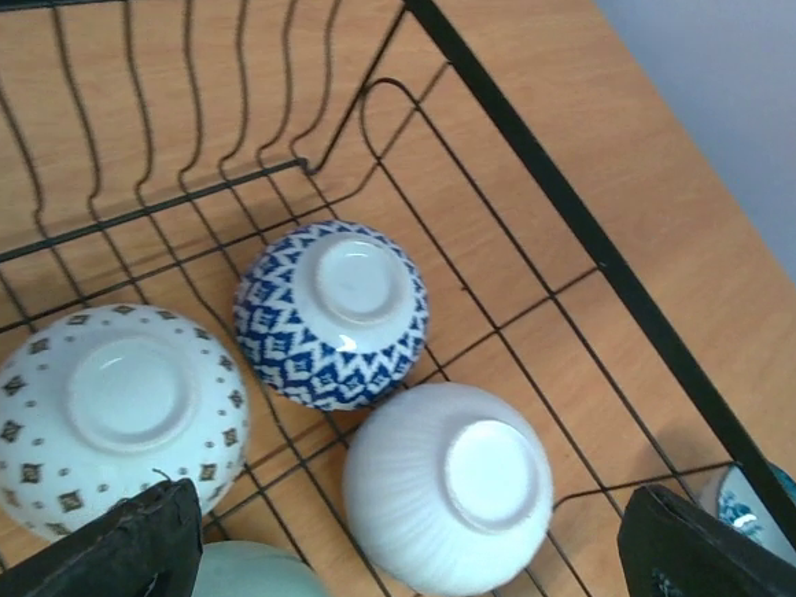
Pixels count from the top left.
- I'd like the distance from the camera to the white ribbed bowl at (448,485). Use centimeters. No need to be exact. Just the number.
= 25
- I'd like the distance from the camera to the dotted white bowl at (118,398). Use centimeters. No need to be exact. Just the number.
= 21
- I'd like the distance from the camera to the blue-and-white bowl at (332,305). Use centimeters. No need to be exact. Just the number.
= 27
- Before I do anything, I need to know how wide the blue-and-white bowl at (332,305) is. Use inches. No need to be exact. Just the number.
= 4
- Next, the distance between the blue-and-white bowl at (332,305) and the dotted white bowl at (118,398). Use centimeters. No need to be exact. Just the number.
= 11
